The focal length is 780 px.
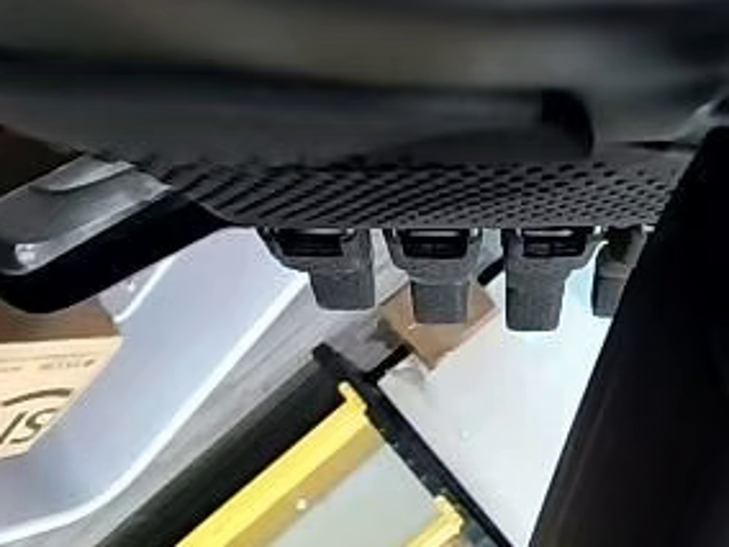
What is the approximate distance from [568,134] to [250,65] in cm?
2.2

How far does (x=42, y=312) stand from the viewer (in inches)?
18.81

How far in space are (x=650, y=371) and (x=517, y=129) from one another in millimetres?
20

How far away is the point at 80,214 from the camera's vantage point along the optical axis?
456mm

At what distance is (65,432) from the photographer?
64.1 centimetres

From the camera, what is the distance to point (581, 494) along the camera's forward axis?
0.061 metres

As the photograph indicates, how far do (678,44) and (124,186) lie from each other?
0.436 meters

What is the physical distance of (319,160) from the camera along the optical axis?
6.4 centimetres

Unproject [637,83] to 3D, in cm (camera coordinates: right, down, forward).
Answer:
(1.8, -1.2, 5.0)

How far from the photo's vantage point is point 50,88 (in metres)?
0.059

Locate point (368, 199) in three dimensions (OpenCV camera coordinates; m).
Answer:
(0.001, -0.008, 0.095)

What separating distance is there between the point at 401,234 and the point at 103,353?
0.477 meters

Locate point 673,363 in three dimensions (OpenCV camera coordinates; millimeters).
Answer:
(22, 6, 51)

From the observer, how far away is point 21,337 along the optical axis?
50.3 centimetres

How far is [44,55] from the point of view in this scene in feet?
0.186

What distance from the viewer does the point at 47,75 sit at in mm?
58
